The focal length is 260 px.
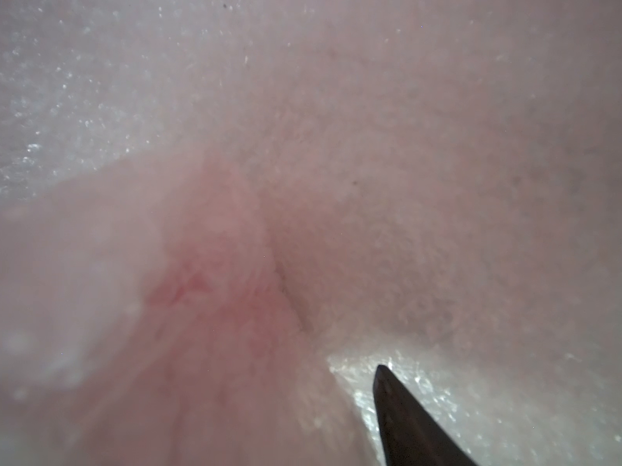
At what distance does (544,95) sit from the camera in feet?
0.307

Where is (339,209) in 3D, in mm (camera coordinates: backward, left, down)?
(-112, -12, -9)

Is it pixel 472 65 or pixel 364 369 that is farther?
pixel 364 369

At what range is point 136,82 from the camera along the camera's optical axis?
0.123 meters

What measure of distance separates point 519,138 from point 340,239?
71 mm

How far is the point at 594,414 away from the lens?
105mm

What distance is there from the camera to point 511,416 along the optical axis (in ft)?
0.363

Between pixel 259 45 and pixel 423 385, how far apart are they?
0.498 ft

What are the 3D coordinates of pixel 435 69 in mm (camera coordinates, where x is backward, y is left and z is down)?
(-98, -45, -55)

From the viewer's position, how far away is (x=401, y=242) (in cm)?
10.9

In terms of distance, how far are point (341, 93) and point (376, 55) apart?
1.7cm

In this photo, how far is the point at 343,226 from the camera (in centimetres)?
11.3

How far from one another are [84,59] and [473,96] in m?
0.182

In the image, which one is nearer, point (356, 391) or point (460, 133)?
point (460, 133)

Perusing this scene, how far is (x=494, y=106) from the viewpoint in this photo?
0.318ft

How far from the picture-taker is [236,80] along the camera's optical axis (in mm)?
113

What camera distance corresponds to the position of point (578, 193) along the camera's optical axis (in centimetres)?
9.6

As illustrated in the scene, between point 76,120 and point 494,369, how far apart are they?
0.230 m

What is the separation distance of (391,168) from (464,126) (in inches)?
1.09

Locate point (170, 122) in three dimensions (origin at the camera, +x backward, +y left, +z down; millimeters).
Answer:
(-122, 69, -50)

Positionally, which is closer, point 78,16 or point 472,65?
point 472,65
